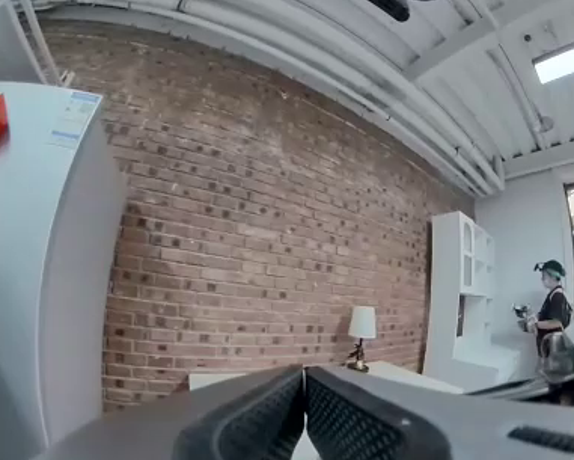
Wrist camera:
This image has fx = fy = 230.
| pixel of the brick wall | (261, 252) |
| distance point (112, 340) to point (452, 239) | 89.6 inches. |
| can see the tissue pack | No. |
